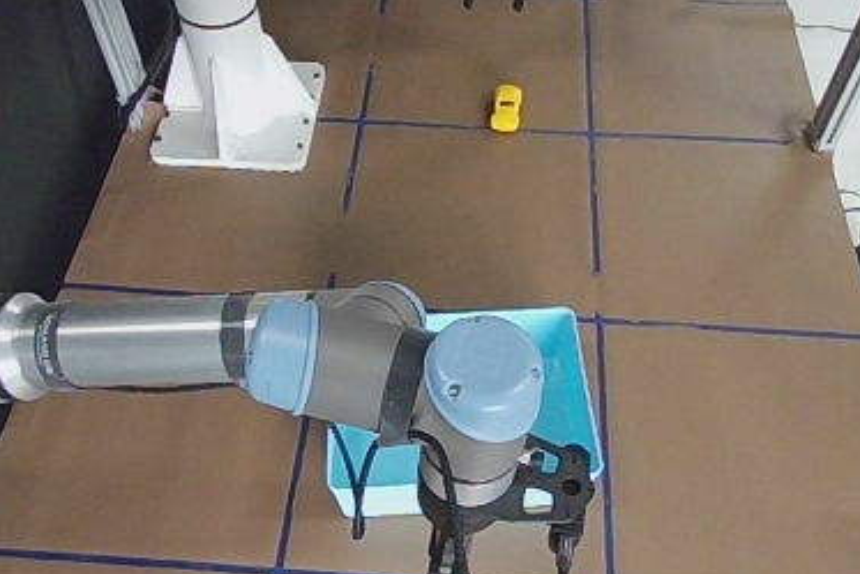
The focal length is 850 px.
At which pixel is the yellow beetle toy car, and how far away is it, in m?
(508, 97), 1.464 m
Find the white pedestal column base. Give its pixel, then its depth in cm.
(231, 93), 137.1 cm
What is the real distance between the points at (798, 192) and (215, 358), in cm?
106.6
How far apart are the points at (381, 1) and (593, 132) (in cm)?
54.1
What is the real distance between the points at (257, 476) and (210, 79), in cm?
65.5
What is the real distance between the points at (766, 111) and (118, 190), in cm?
111.7
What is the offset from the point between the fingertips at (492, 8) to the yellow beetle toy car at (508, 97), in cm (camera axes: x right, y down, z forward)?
3.2, 12.8, 7.0
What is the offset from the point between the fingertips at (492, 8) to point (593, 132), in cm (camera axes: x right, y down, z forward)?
17.8, 18.8, 6.8
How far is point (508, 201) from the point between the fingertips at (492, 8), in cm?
32.2
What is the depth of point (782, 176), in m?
1.405
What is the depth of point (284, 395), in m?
0.560
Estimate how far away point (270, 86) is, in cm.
141.9
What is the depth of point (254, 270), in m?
1.288
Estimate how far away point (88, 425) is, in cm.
113.8
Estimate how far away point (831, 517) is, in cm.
106.4
